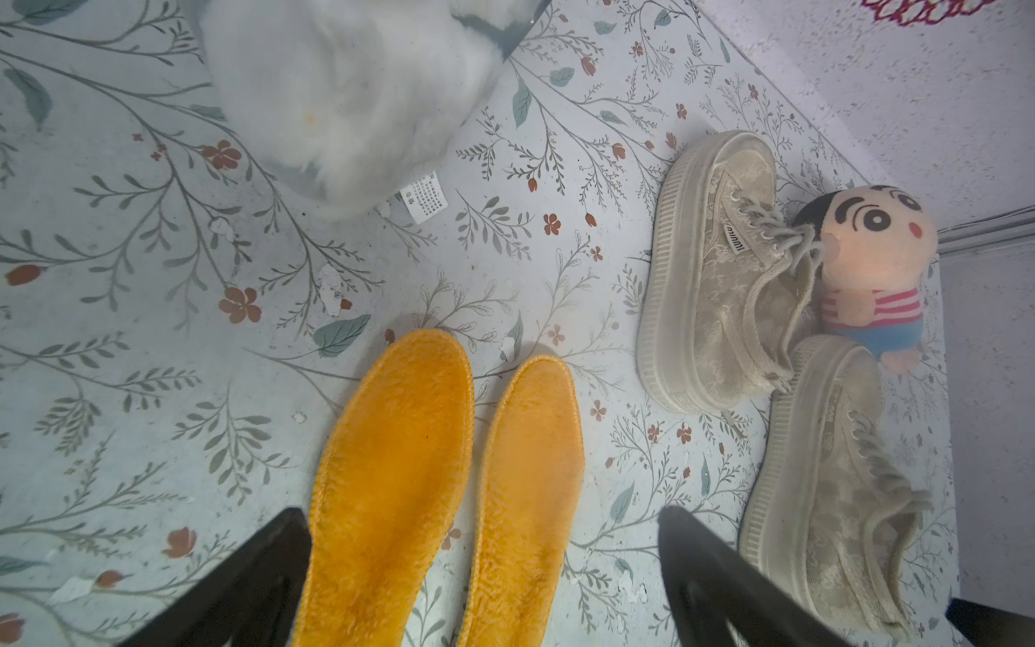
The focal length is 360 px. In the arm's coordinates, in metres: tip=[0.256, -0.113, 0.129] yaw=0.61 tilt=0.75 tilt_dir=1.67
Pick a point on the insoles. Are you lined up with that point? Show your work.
Insoles: at (392, 476)
Spot straight below the gripper: (407, 454)
Gap right in the picture ≈ -0.008 m
Gap up in the picture ≈ -0.009 m
Picture right, in the arm's axes = (cos(yaw), sin(yaw)) = (cos(0.61), sin(0.61)) = (0.820, 0.573)
Picture up, in the arm's axes = (-sin(yaw), cos(yaw)) = (-0.573, 0.820)
Move = gap right × picture right + gap up × picture up = -0.008 × (0.820, 0.573) + (-0.009) × (-0.573, 0.820) = (-0.001, -0.012) m
Target = tip + move = (0.256, -0.113) + (-0.001, -0.012) = (0.255, -0.125) m
Length of the move = √((-0.001)² + (-0.012)²) = 0.012 m
Lined up (within 0.02 m)? 0.012 < 0.02, so yes
